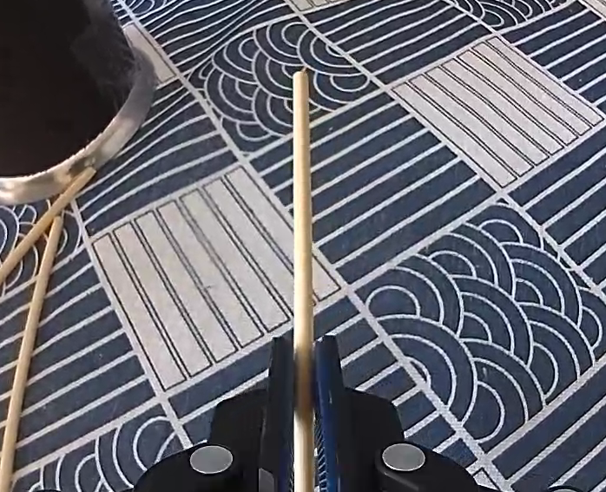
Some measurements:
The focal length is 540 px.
In this image, the depth of the spot at pixel <185, 202> is roughly 215 mm.
For the spot at pixel <165, 224> versus the spot at pixel <158, 114>, the deeper object is the spot at pixel <158, 114>.
Of the spot at pixel <580, 64> and the spot at pixel <179, 403>, the one sitting further away is the spot at pixel <580, 64>.
Seen from the camera, the spot at pixel <3, 53> lies at a depth of 173 mm.
Looking through the camera, the spot at pixel <63, 324> is about 191 mm away.
